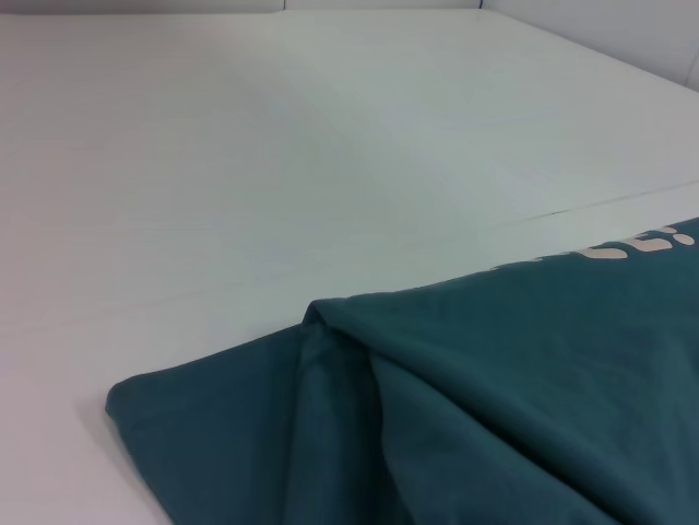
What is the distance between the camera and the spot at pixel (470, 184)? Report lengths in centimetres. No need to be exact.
54cm.

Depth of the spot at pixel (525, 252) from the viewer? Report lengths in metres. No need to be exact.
0.46m.

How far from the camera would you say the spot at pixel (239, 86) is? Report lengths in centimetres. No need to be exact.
66cm.

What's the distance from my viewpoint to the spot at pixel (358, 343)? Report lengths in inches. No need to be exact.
12in.

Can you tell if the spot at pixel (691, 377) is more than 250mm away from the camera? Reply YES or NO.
YES.

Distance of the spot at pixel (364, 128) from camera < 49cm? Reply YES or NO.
NO.

